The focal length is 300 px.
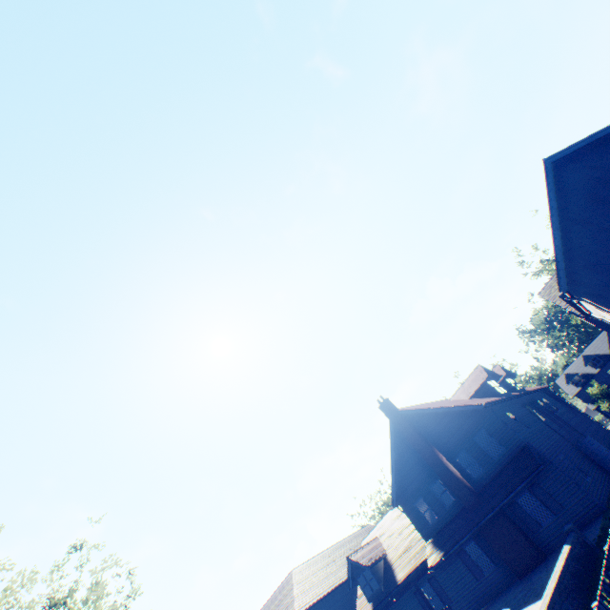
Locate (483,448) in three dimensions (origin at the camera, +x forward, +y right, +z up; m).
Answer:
(19.53, 11.44, -9.19)

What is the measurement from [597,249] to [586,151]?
195 inches

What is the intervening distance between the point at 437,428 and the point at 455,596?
10255 mm

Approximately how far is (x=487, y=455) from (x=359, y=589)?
1815 cm

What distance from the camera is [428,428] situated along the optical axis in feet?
73.2

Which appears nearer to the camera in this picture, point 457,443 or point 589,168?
point 589,168

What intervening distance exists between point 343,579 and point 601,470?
2859 cm

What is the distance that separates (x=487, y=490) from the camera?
61.8 feet

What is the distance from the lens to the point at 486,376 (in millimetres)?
25328

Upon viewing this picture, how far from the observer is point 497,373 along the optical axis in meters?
29.8

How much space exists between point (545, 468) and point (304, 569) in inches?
1304

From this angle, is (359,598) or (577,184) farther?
(359,598)

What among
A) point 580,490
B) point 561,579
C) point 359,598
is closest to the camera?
point 561,579

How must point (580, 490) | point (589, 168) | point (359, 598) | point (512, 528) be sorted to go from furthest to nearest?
point (359, 598) > point (512, 528) > point (580, 490) > point (589, 168)

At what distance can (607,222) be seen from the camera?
1399 cm

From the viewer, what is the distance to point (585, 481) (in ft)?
56.5

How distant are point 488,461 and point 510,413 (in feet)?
13.4

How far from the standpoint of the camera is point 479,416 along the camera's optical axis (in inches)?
785

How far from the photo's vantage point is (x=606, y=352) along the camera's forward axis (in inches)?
2389

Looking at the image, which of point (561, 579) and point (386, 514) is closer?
point (561, 579)

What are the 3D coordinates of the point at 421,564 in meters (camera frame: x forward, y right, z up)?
(21.08, 8.07, -17.95)

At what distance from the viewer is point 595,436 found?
25891 millimetres

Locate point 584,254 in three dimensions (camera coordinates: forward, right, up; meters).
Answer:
(14.45, 13.25, 2.37)
